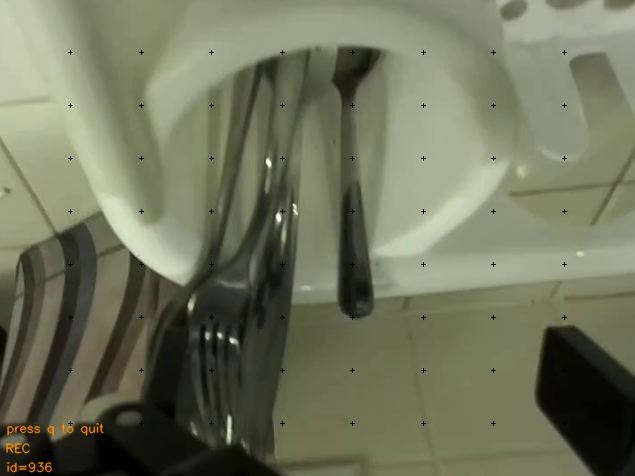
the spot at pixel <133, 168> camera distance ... 7.1 inches
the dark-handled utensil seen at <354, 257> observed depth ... 9.3 inches
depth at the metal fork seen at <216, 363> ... 8.8 inches
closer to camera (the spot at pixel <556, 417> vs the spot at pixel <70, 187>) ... the spot at pixel <556, 417>
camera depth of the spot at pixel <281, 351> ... 9.6 inches
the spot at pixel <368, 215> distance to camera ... 9.6 inches
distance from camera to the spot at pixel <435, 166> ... 8.5 inches
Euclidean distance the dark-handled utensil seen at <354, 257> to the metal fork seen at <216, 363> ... 2.4 inches
